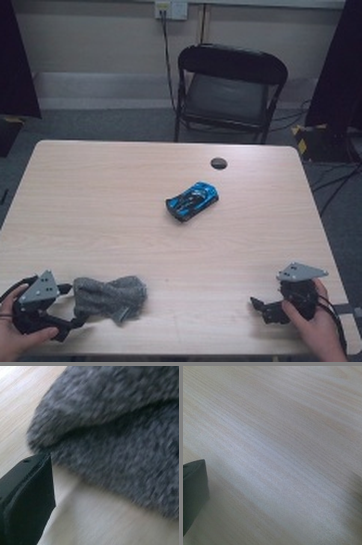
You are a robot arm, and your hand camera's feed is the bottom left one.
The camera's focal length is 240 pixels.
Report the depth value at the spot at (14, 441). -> Approximately 13.8cm
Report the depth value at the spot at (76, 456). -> Approximately 10.2cm
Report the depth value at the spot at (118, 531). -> Approximately 11.1cm
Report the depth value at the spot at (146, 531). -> Approximately 11.0cm
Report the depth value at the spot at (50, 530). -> Approximately 11.4cm
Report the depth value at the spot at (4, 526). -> Approximately 6.6cm
